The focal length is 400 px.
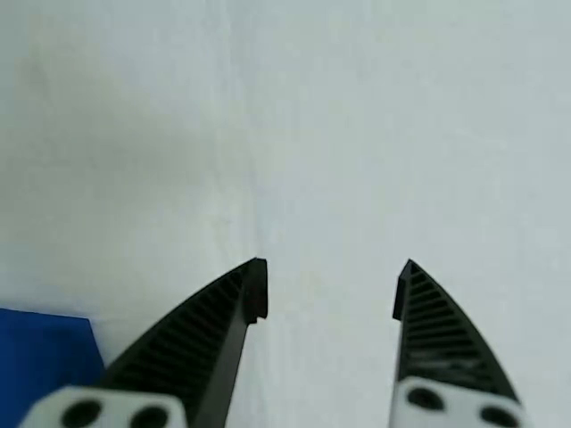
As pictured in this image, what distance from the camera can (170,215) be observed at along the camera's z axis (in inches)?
9.17

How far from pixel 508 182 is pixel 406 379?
170mm

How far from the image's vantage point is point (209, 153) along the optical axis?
0.23 meters

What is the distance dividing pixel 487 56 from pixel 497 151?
48 mm

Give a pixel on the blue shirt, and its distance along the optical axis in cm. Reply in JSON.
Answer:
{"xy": [40, 366], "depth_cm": 23.9}

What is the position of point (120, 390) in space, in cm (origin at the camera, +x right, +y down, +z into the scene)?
(-3.1, 3.4, 7.7)

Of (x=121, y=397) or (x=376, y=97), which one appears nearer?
(x=121, y=397)

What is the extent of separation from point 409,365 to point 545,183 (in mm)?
174

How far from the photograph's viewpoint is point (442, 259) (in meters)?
0.22

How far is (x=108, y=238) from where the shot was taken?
238 millimetres

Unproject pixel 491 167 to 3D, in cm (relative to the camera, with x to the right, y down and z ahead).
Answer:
(10.8, -2.5, 21.2)

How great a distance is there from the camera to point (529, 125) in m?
0.21

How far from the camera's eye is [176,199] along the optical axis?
23.1 centimetres

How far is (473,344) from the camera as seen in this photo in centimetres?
8.9

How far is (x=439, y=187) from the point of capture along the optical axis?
216 mm

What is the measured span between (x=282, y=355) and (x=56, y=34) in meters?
0.22
